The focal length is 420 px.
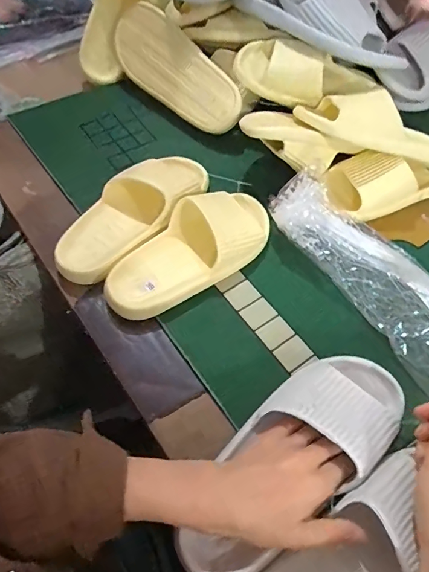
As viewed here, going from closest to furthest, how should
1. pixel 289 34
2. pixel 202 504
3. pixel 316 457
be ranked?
pixel 202 504 → pixel 316 457 → pixel 289 34

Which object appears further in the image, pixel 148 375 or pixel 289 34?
pixel 289 34

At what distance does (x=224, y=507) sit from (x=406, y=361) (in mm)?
279

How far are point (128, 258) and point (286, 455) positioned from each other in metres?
0.282

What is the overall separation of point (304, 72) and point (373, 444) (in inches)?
19.57

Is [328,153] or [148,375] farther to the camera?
[328,153]

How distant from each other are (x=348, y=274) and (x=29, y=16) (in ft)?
2.447

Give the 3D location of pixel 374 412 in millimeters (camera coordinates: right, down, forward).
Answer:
(151, 119, 393)

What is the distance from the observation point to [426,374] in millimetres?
471

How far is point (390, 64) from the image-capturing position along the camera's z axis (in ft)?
1.918

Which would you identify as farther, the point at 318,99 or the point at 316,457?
the point at 318,99

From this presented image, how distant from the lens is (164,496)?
1.063 feet

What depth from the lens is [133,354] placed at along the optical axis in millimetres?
460

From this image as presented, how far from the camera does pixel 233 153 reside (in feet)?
2.227

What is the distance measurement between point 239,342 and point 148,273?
0.134 m

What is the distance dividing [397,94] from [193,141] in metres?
0.369

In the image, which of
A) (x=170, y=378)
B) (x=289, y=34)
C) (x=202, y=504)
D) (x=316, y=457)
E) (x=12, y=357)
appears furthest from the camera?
(x=289, y=34)

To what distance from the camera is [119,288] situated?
47.7 centimetres

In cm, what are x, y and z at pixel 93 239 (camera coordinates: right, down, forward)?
(-14.7, -5.7, 50.7)

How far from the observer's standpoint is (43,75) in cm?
77.8

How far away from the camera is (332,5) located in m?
0.604

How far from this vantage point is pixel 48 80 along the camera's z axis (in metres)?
0.770

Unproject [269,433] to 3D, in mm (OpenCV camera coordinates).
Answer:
(51, 137, 387)
